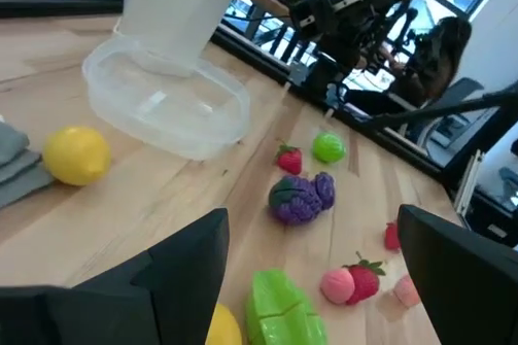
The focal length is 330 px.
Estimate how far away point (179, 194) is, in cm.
30.6
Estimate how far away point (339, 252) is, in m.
0.359
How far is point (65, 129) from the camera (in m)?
0.241
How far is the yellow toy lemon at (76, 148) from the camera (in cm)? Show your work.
Real size ~ 4.2 cm
Edge pixels: (76, 127), (76, 184)
Apparent size = 184 - 127 = 57 px
Depth = focal length * real size / apparent size = 330 * 4.2 / 57 = 24.3 cm
